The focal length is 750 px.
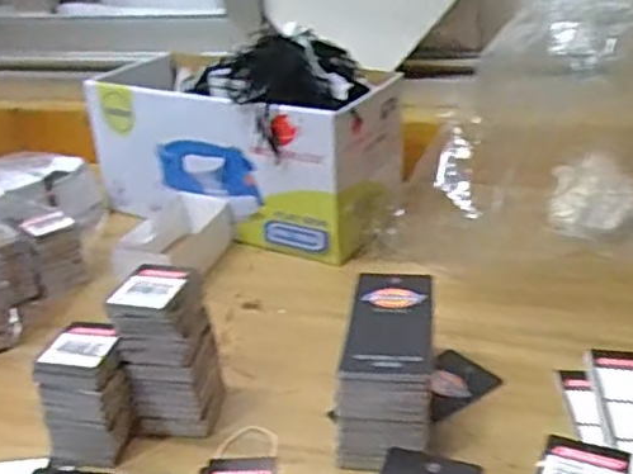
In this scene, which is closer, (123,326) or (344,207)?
(123,326)

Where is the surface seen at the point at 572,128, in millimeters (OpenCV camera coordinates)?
(240, -102, 709)

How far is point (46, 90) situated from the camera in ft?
3.150

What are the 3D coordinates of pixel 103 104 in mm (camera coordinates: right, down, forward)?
(-201, -125, 700)

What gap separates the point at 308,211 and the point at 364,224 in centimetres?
5.4

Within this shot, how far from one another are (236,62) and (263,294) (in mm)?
201

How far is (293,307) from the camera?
0.586 meters

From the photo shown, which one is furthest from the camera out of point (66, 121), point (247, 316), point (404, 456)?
point (66, 121)

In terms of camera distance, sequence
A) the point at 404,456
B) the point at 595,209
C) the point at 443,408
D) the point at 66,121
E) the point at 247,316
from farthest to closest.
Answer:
the point at 66,121 → the point at 595,209 → the point at 247,316 → the point at 443,408 → the point at 404,456

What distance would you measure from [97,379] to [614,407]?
29.1 cm

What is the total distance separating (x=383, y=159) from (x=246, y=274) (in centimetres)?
16.1

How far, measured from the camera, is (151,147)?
0.686 m

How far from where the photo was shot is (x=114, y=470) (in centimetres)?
42.3

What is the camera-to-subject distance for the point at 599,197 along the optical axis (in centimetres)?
63.9

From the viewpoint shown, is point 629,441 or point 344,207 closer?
point 629,441

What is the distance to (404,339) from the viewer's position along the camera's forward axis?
1.454ft

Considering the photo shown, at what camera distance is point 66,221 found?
0.618 meters

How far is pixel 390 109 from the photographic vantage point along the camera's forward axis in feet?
2.149

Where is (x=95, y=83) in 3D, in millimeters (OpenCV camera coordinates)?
(-207, -145, 696)

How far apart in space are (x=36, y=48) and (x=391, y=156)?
512 mm

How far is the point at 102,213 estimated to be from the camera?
0.712 metres

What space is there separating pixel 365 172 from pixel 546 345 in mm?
214

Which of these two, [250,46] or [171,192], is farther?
[171,192]
